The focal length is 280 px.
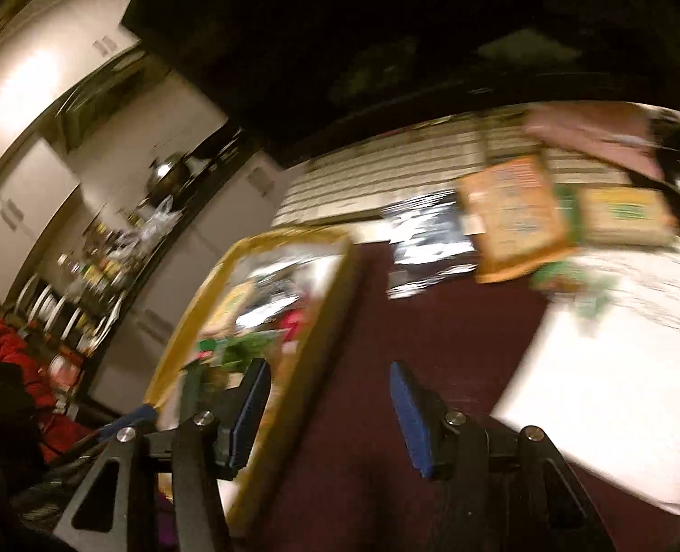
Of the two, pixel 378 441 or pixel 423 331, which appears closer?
pixel 378 441

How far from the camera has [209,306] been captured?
31.8 cm

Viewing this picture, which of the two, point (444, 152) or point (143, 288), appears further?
point (143, 288)

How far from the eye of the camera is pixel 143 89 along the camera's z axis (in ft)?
3.238

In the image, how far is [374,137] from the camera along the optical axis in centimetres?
34.2

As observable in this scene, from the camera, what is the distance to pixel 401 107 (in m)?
0.293

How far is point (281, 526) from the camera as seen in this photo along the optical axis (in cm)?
13.4

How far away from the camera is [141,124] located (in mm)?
1034

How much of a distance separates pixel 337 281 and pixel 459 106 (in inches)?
9.91

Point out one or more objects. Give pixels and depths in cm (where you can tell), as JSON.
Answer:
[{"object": "white sheet", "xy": [605, 393]}, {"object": "silver-black foil pack", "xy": [428, 253], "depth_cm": 20.6}, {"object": "maroon cloth", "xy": [446, 339], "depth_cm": 17.4}, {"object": "orange box", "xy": [514, 216], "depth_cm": 17.3}, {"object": "yellow-green box", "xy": [623, 216]}]

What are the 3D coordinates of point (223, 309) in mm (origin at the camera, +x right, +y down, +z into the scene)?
(-129, 37, 290)

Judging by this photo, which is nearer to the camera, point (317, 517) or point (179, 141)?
point (317, 517)

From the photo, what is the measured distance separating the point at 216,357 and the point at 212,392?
32 mm

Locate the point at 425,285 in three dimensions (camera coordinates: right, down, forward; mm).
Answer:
(66, 7, 211)

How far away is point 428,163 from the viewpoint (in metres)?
0.265

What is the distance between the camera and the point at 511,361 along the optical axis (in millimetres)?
138

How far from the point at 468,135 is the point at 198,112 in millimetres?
1614

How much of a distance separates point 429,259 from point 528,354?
0.331 ft
